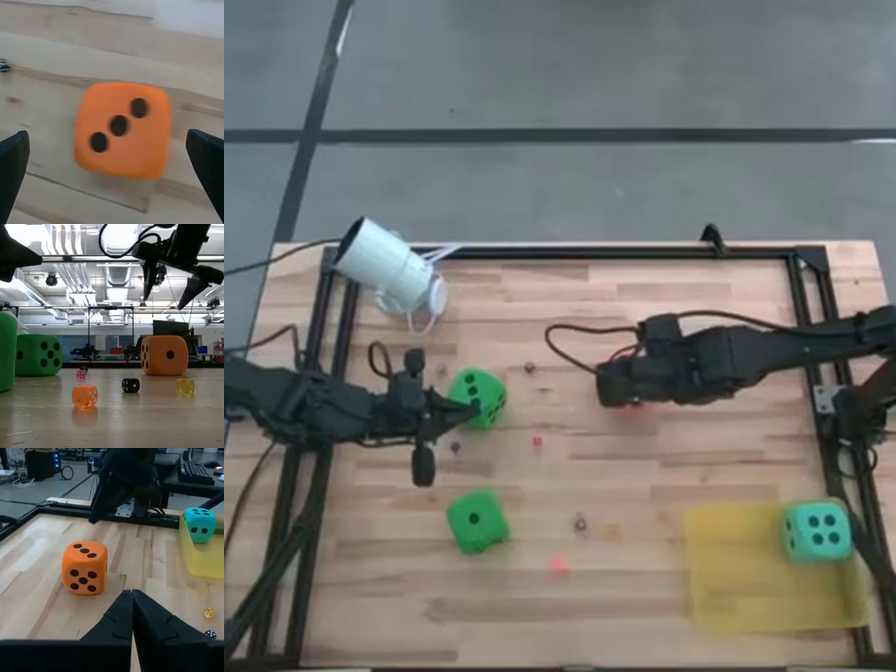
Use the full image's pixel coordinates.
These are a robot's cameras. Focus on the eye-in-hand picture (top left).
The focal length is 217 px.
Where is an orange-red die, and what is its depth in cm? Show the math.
Location: (122, 131)
Endpoints: (75, 124), (169, 134)
Apparent size = √((169 − 75)² + (134 − 124)²) = 95 px
True size ≈ 7.7 cm
Depth = focal length × true size / apparent size = 217 × 7.7 / 95 = 17.6 cm
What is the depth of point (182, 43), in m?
0.267
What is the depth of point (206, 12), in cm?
26.9
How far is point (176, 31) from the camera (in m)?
0.271
